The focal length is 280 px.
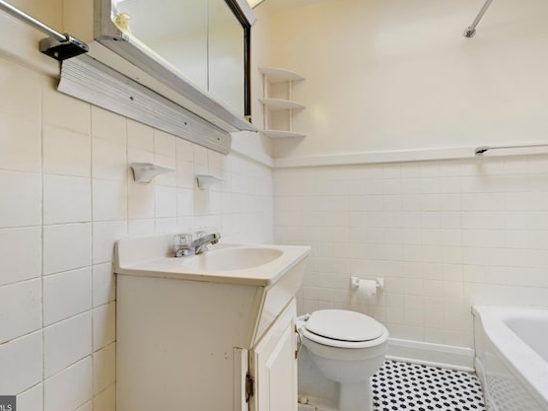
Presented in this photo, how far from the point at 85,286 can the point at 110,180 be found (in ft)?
0.96

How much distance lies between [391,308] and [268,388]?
1447mm

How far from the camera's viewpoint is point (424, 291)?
1.90m

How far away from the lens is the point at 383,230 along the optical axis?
6.51 ft

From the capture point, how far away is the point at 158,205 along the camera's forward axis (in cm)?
97

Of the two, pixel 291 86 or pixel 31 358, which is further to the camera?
pixel 291 86

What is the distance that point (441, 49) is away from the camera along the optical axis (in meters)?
1.92

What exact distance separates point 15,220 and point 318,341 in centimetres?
128

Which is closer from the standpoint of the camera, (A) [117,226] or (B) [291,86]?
(A) [117,226]

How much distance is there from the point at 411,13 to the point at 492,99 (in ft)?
2.62

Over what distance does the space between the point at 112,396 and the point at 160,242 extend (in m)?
0.45

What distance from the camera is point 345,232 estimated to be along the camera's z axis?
205 cm

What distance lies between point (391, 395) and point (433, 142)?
1.59m

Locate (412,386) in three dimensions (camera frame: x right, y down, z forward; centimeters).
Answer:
(81, 107, 165)

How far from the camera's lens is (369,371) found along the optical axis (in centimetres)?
134

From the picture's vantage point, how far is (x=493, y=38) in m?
1.84

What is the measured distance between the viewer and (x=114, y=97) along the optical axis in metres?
0.77

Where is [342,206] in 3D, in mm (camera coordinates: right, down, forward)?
(503, 8, 2062)

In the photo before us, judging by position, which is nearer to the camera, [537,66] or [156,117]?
[156,117]

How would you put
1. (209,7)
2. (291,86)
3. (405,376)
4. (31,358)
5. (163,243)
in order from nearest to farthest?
(31,358), (163,243), (209,7), (405,376), (291,86)

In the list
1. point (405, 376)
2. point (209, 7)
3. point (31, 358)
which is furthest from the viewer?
point (405, 376)

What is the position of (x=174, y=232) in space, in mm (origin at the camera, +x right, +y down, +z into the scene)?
(-382, 102, 1040)

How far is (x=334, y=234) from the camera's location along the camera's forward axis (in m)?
2.07
